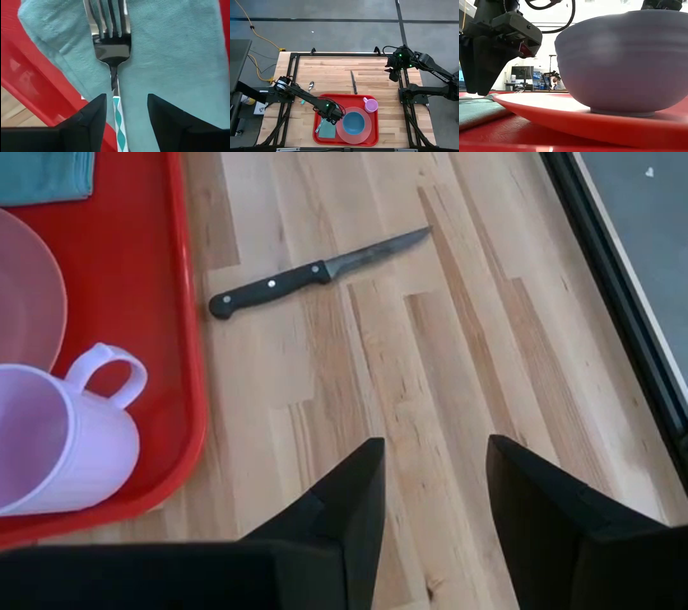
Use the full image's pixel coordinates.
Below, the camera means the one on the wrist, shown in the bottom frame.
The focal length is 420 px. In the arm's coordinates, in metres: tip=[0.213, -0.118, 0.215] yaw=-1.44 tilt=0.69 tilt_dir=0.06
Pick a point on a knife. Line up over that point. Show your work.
Knife: at (313, 275)
Spot straight below the gripper: (390, 502)
Error right in the image ≈ -0.070 m
Error up in the image ≈ 0.188 m
Image right, in the arm's axes = (cos(yaw), sin(yaw)) = (cos(-1.44), sin(-1.44)) = (0.130, -0.991)
Image up, in the arm's axes = (-sin(yaw), cos(yaw)) = (0.991, 0.130)
Move = error right · image right + error up · image up = -0.070 · (0.130, -0.991) + 0.188 · (0.991, 0.130) = (0.177, 0.094) m
New position = tip + move = (0.213, -0.118) + (0.177, 0.094) = (0.390, -0.024) m
Length of the move = √(0.177² + 0.094²) = 0.200 m
Lined up already (within 0.02 m)? 0.200 ≥ 0.02, so no
